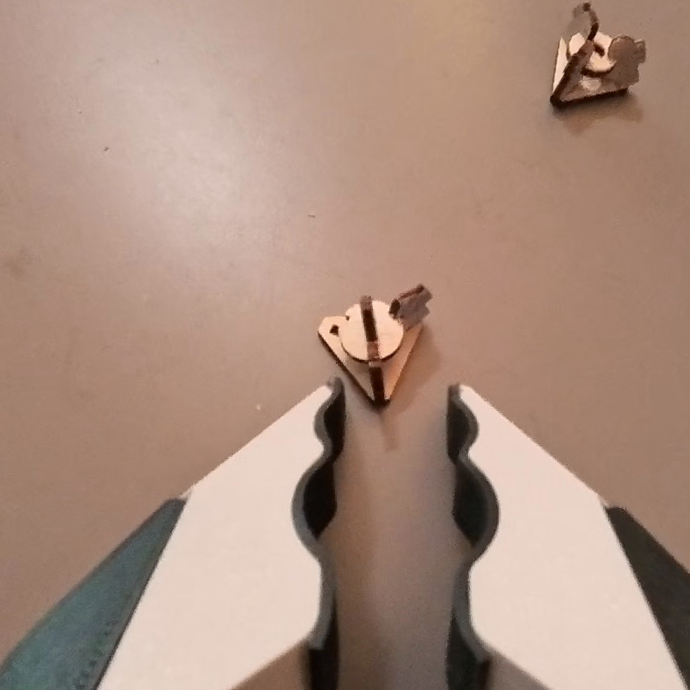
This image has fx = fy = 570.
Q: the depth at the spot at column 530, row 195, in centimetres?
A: Close to 19.0cm.
